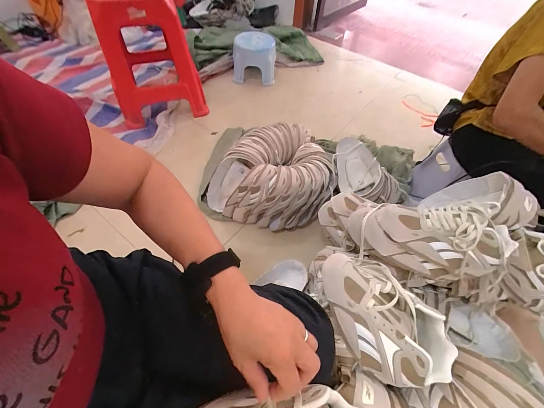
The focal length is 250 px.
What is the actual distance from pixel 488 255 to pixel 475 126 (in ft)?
1.699

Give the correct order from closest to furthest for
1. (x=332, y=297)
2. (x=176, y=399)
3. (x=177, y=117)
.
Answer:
1. (x=176, y=399)
2. (x=332, y=297)
3. (x=177, y=117)

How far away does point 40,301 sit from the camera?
0.537 feet

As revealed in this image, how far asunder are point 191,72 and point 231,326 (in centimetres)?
101.3

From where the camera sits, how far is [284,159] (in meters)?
0.947

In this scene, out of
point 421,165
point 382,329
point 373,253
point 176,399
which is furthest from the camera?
point 421,165

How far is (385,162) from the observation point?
3.305 feet

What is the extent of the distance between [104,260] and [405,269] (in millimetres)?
546

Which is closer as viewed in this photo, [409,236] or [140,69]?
[409,236]

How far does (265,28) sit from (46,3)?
1.099 m

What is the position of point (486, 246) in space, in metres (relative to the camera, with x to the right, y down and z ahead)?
(0.387, 0.077, 0.447)

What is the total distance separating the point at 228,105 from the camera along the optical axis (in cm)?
149.1

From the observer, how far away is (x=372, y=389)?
0.375 meters

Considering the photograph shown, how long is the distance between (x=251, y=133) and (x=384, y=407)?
0.813m

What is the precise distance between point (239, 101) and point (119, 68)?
64.9cm

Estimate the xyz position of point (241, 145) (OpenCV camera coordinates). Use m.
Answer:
(-0.103, -0.201, 0.841)

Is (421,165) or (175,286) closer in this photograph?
(175,286)

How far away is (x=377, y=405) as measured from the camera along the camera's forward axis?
35.6cm

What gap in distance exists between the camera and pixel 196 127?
1.120 m

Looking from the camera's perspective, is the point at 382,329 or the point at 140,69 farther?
the point at 140,69

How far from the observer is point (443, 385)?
39.1 centimetres

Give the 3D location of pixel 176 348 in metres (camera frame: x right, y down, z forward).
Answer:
(-0.127, 0.192, 0.328)

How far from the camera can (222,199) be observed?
0.899 metres
